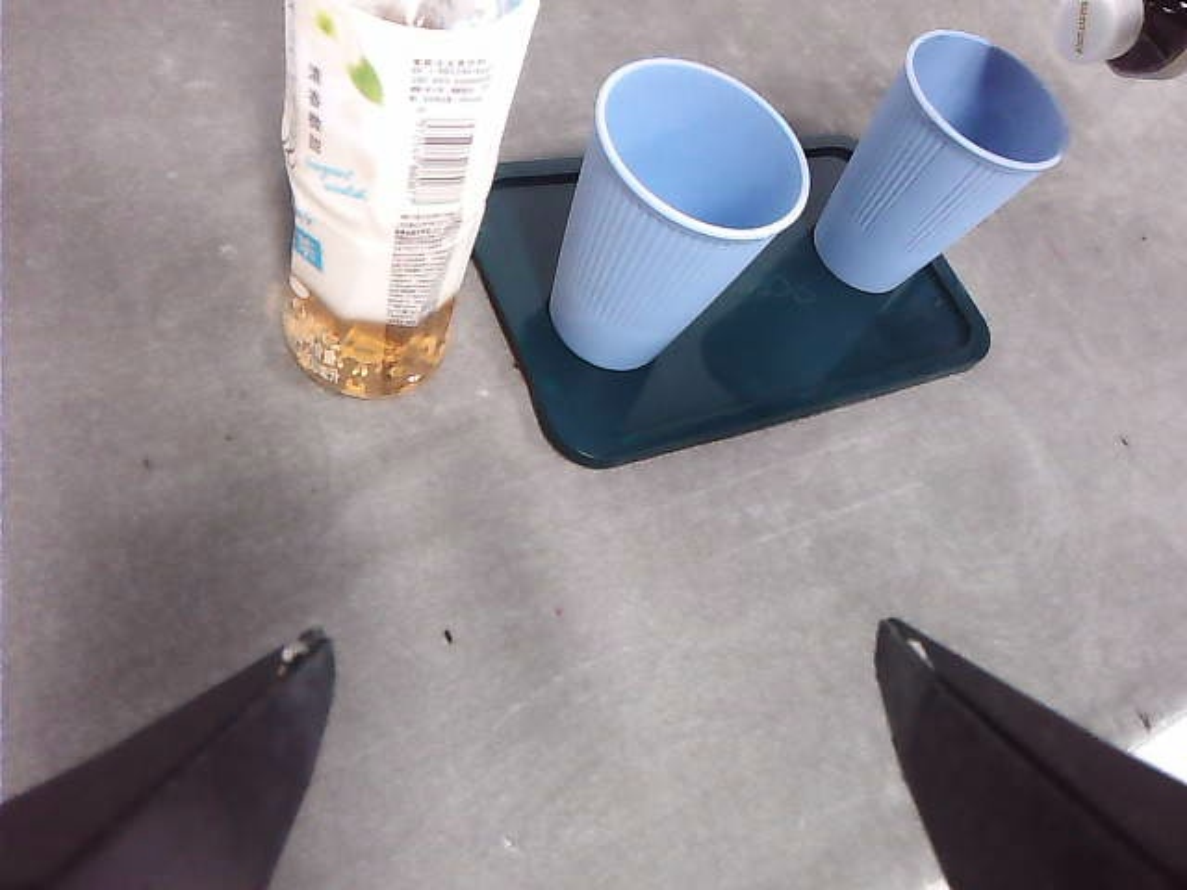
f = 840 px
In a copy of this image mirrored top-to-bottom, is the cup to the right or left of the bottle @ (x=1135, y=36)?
left
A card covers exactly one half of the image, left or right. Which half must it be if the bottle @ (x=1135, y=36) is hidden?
right
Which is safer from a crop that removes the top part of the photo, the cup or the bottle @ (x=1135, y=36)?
the cup
